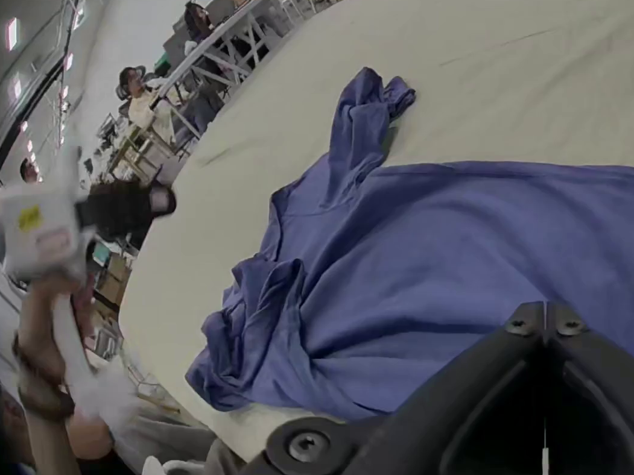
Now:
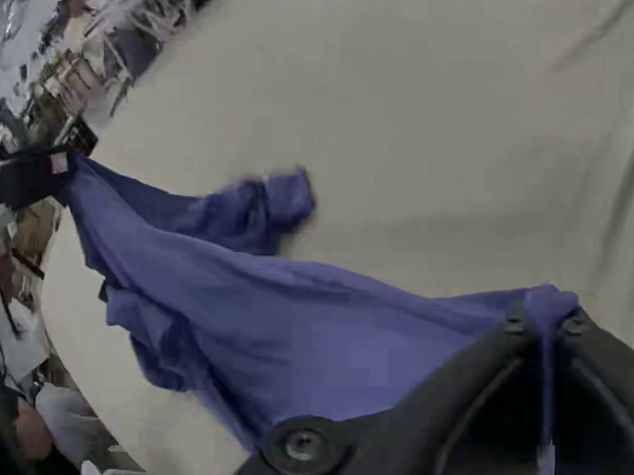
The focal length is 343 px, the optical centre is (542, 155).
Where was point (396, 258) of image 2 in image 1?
[500, 101]
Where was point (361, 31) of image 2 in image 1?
[431, 2]
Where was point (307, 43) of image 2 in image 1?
[384, 24]
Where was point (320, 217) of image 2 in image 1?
[422, 102]
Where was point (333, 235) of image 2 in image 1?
[436, 108]
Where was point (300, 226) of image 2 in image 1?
[403, 115]
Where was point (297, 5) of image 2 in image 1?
[365, 12]
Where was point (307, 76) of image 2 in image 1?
[390, 38]
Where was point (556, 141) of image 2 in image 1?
[623, 5]
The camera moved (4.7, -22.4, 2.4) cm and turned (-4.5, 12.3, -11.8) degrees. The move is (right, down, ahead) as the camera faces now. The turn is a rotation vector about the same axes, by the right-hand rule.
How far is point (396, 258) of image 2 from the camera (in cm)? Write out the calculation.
Match in image 1: (500, 101)
Lens distortion: too large to triangulate
Depth ≈ 34.5 cm
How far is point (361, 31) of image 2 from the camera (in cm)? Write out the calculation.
Match in image 1: (431, 2)
Lens distortion: too large to triangulate
Depth ≈ 61.4 cm
